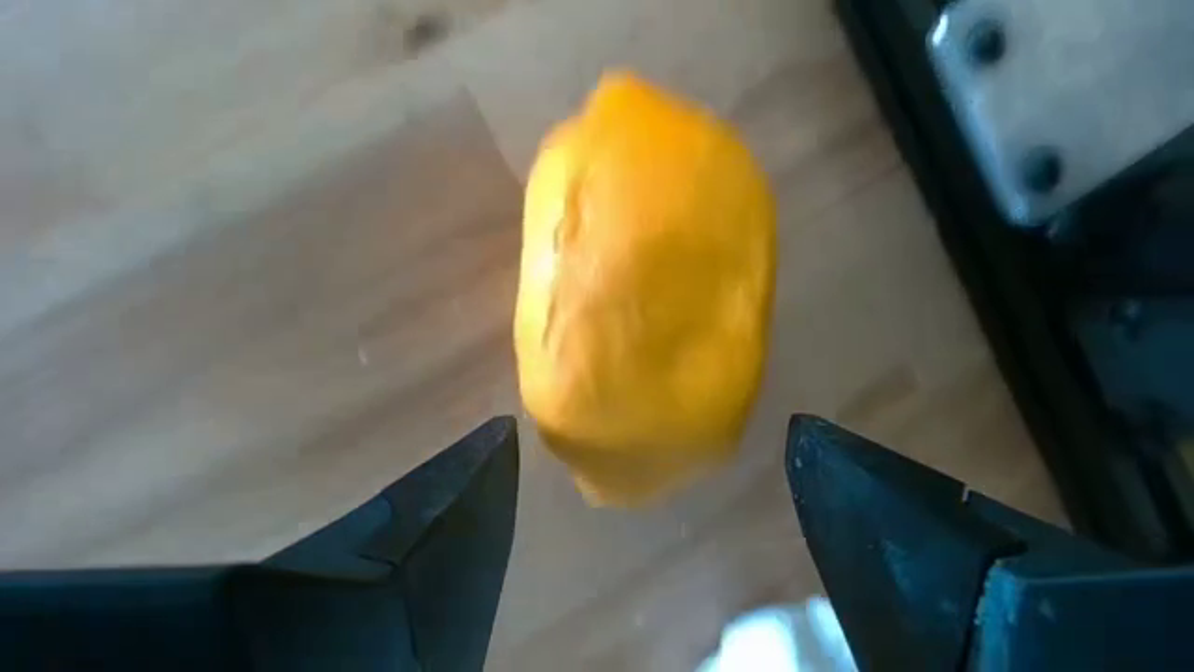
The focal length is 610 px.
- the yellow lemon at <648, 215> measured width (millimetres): 44
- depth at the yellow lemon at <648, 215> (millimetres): 101
